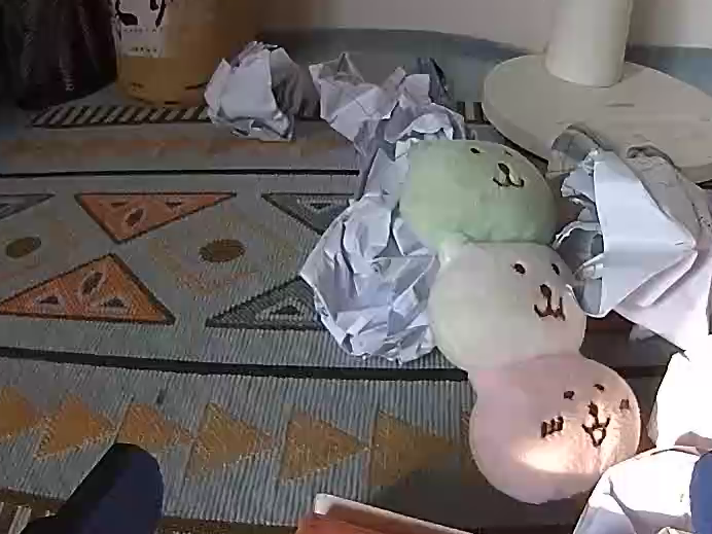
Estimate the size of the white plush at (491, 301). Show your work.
Real size ≈ 4.3 cm
Edges: (428, 314), (574, 285)
Size in pixels = sqrt((574 - 428)^2 + (314 - 285)^2) = 149 px
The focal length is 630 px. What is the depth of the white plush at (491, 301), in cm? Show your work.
Distance from the camera = focal length * real size / size in pixels = 630 * 4.3 / 149 = 18.2 cm
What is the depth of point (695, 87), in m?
0.383
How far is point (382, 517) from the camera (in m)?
0.144
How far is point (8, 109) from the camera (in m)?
0.361
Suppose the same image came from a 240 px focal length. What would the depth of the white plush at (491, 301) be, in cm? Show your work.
Distance from the camera = focal length * real size / size in pixels = 240 * 4.3 / 149 = 6.9 cm
